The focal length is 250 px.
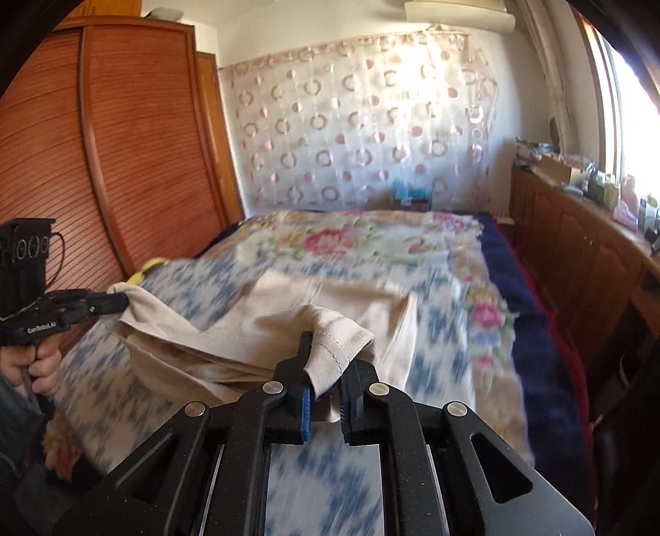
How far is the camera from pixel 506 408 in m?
0.375

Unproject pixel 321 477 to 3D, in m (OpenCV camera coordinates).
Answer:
(-0.002, 0.173, 0.164)

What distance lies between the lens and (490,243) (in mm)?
972

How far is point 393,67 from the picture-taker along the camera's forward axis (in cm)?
139.1

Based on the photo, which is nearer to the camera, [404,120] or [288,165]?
[404,120]

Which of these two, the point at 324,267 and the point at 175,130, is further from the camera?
the point at 175,130

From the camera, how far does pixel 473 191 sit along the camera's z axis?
1705 mm

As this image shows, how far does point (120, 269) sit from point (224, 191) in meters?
0.800

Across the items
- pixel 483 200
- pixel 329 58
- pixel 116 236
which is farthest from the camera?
pixel 483 200

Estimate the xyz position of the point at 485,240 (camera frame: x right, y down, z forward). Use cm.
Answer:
(76.3, -15.5, 100.9)

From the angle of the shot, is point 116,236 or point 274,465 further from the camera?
point 116,236

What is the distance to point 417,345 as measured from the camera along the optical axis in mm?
278

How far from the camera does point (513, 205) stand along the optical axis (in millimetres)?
1579

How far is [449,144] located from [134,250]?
210.3 cm

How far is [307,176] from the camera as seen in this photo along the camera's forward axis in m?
2.080

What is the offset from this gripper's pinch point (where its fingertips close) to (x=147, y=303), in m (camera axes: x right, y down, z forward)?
(-0.151, -0.011, 0.049)

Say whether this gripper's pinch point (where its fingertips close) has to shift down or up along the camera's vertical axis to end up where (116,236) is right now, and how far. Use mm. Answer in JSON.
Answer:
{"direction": "up", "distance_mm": 182}

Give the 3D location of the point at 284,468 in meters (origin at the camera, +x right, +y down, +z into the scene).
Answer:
(-0.034, 0.169, 0.171)

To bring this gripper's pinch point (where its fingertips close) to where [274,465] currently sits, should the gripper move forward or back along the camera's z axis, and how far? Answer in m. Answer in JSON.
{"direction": "forward", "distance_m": 0.043}

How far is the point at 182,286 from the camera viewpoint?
0.476 m

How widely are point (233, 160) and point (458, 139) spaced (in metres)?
1.983

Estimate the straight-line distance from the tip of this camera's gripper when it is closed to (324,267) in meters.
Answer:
0.336

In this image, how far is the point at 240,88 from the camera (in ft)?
5.740

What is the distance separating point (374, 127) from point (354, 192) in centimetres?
58.5

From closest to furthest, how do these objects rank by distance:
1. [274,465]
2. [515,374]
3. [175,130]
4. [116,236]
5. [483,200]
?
[274,465]
[515,374]
[116,236]
[175,130]
[483,200]

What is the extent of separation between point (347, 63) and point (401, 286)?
1971mm

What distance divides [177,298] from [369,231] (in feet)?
3.189
